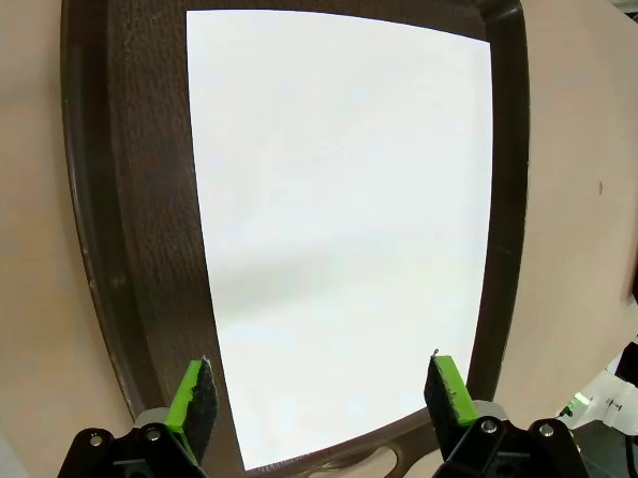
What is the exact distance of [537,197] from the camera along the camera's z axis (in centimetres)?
31.9

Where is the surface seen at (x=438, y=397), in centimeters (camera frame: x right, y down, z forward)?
(3.9, 5.2, 11.6)

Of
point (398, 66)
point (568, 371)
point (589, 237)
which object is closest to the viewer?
point (398, 66)

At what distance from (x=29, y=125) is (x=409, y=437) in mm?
367

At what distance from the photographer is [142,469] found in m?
0.08

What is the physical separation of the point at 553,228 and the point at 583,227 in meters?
0.07

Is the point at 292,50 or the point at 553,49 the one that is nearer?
the point at 292,50

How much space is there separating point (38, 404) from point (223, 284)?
0.478 feet

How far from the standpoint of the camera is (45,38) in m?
0.14

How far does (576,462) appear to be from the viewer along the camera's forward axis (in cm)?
6.7

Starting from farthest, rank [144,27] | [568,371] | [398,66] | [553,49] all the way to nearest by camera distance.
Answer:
[568,371] → [553,49] → [398,66] → [144,27]

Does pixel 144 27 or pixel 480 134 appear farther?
pixel 480 134

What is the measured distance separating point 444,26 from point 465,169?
10.3 cm

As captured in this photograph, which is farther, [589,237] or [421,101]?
[589,237]

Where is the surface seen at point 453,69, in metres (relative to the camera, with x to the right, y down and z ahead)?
(0.092, -0.116, 0.237)

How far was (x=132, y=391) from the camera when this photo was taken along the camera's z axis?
183 millimetres

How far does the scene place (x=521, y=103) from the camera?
0.805 feet

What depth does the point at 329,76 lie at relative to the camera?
20.4cm

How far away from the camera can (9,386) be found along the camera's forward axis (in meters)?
0.17

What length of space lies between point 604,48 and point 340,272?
0.42 metres

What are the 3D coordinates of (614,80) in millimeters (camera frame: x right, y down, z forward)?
(368, -198, 352)

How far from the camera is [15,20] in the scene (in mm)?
128

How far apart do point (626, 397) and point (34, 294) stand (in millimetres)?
1043
